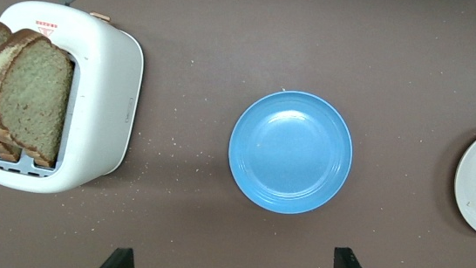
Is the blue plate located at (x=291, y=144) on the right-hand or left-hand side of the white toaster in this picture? right
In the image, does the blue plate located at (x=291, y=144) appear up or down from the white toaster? down
